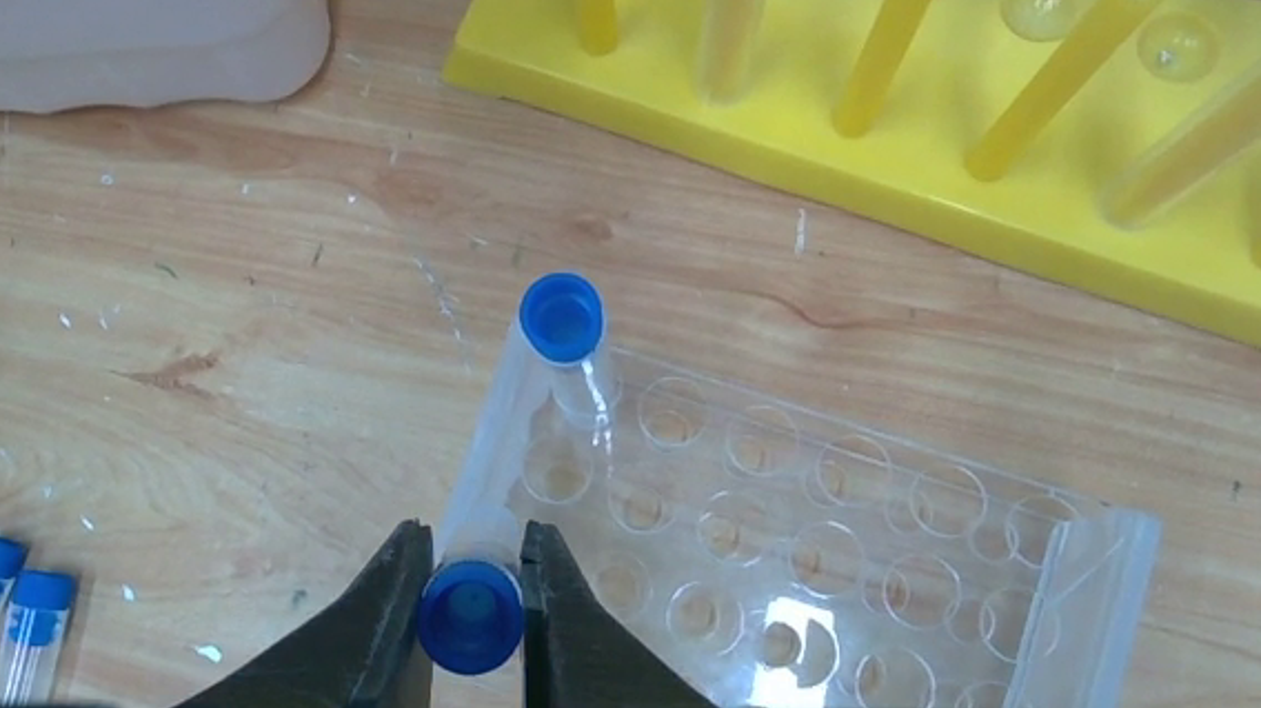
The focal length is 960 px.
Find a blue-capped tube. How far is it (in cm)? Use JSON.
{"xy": [471, 615], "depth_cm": 11.3}
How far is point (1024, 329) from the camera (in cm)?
22.5
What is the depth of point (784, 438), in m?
0.23
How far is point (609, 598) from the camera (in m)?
0.22
